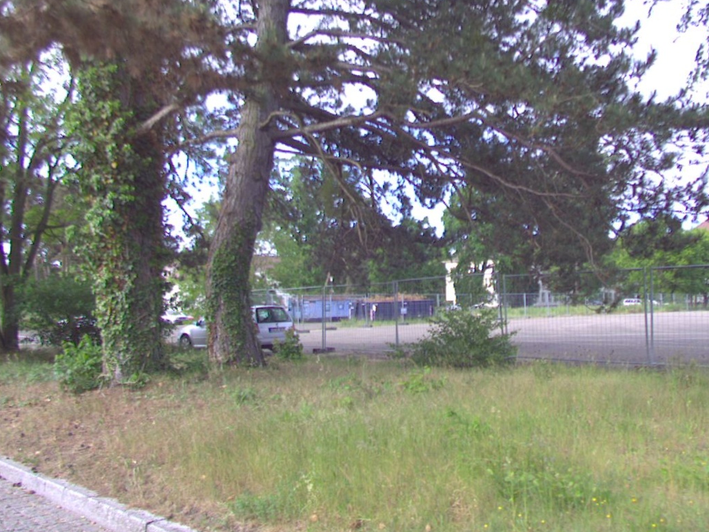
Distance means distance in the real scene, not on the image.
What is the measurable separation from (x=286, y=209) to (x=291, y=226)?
1.57ft

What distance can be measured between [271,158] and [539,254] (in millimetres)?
5317

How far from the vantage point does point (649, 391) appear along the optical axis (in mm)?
8344

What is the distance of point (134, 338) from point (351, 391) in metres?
3.29

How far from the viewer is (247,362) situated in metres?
11.8

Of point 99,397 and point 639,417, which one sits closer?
point 639,417

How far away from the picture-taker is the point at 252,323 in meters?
12.1

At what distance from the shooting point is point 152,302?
1010cm

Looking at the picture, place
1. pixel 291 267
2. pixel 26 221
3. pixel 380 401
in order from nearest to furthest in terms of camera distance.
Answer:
pixel 380 401
pixel 26 221
pixel 291 267

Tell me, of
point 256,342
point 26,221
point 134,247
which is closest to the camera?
point 134,247

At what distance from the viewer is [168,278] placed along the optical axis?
35.1 feet

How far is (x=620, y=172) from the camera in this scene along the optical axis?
1161 cm

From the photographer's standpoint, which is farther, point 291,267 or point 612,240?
point 291,267

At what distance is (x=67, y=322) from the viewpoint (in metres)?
18.3

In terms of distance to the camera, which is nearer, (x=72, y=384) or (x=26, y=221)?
(x=72, y=384)

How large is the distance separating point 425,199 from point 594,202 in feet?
31.6

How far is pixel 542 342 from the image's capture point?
968 inches

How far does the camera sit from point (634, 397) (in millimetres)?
7542

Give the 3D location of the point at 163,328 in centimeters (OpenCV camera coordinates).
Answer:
(-282, 91, 1052)

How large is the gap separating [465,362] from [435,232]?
21.4ft

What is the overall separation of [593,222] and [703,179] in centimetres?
190

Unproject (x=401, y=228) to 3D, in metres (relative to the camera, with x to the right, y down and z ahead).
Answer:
(1.27, -0.97, 18.29)

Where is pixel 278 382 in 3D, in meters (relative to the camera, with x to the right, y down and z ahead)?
(-1.13, 1.70, 10.40)
